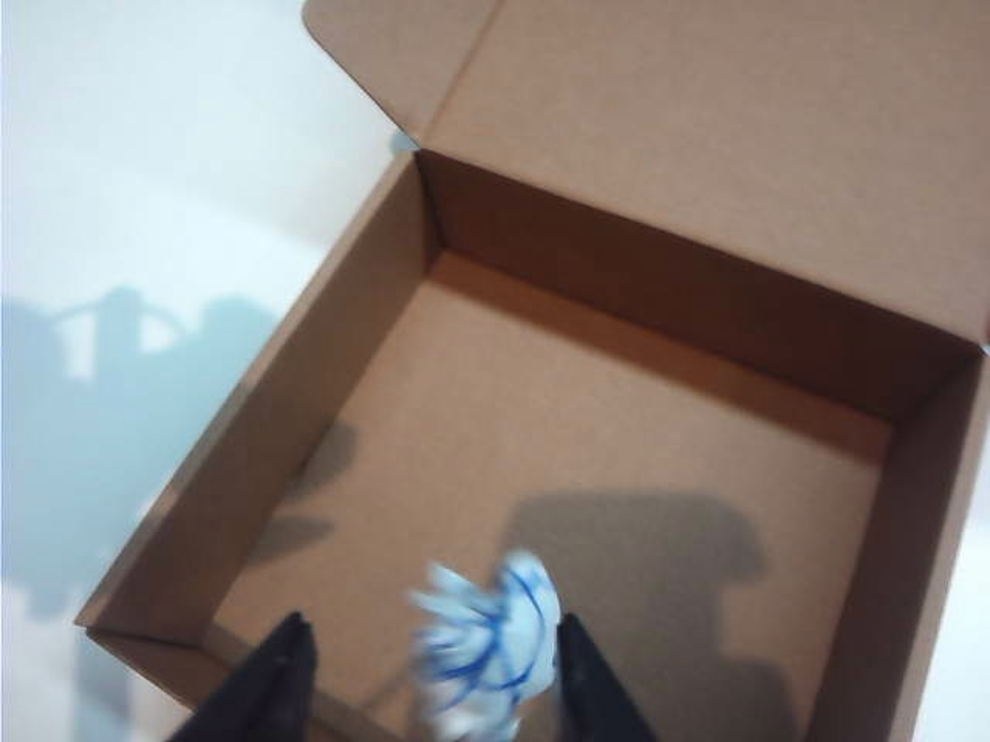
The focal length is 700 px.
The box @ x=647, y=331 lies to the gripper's right.
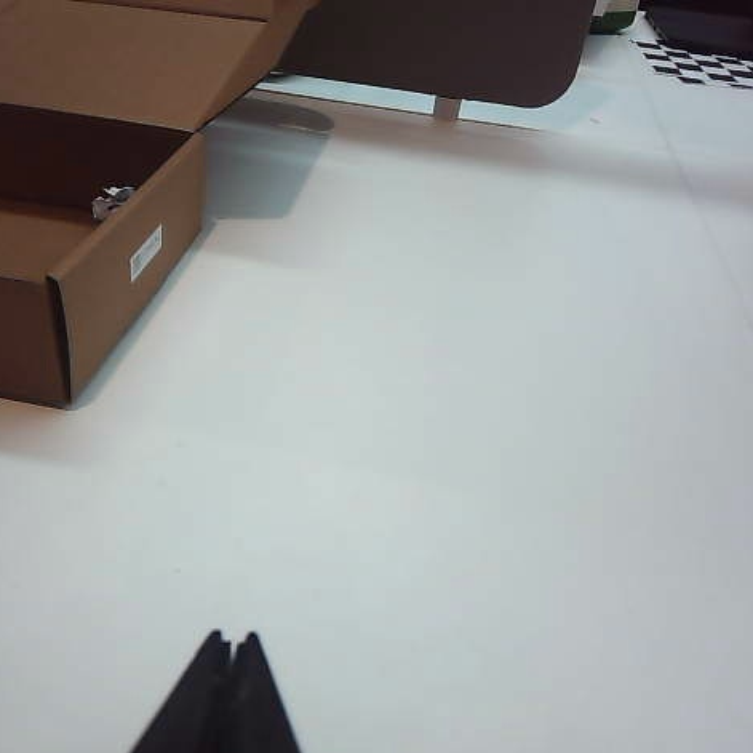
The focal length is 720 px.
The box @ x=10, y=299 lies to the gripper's left.
